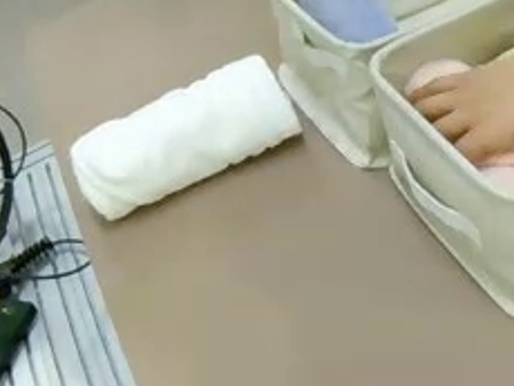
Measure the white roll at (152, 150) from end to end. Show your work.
Physical size ≈ 21.0 cm
Edge pixels: (78, 185), (281, 91)
Size in pixels = √((281 - 78)² + (185 - 91)²) = 224 px
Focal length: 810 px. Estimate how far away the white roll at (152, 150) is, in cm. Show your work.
Distance = focal length · physical size / size in pixels = 810 · 21.0 / 224 = 75.9 cm
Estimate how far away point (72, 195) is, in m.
0.81
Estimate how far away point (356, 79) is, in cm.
68.5
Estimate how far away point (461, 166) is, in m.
0.55
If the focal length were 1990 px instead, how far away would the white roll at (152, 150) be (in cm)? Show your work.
Distance = focal length · physical size / size in pixels = 1990 · 21.0 / 224 = 186.6 cm
